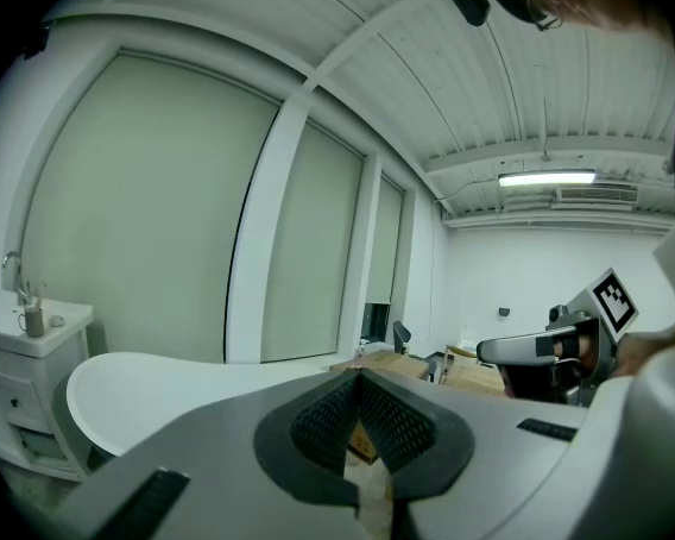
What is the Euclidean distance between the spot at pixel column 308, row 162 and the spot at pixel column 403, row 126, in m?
I get 1.229 m.
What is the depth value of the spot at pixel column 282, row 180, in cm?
122.3 cm, roughly.
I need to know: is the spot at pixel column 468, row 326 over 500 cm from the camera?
Nope
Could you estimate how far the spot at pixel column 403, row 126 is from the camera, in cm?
Depth: 169.6 cm.
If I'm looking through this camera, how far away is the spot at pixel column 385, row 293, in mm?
Estimated at 2330 mm.
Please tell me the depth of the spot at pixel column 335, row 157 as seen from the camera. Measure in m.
Around 1.727 m.
